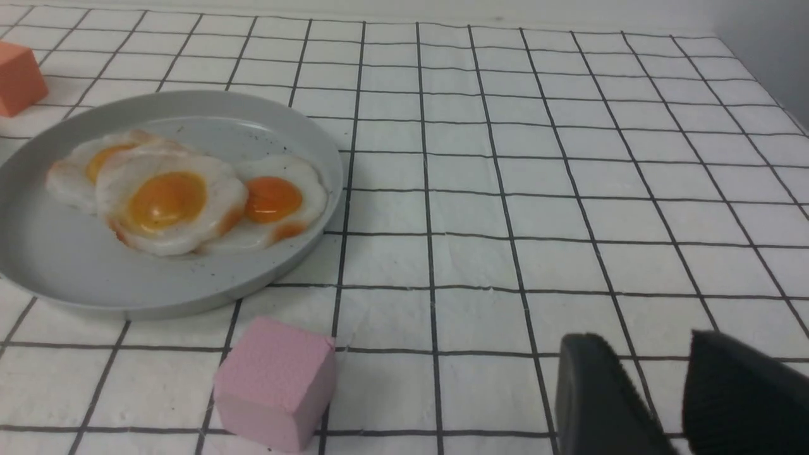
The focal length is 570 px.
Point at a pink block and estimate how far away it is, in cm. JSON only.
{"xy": [276, 375], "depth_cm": 21.5}
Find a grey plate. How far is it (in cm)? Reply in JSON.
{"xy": [66, 261], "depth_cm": 29.1}
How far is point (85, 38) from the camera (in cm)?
46.7
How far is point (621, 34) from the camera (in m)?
0.52
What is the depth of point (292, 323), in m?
0.27
